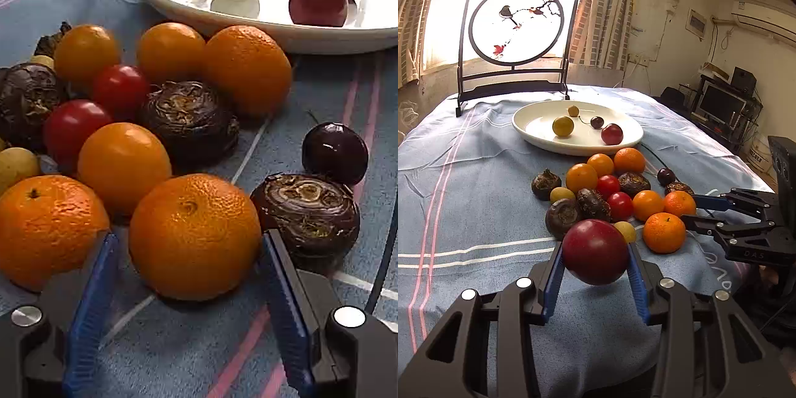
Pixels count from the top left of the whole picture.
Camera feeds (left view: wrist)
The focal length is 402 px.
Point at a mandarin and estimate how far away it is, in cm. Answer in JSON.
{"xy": [194, 237], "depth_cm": 11.6}
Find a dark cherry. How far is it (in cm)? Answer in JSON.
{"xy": [335, 153], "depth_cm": 15.5}
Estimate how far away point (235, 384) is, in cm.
10.2
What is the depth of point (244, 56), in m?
0.180
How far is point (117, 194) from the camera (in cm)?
14.2
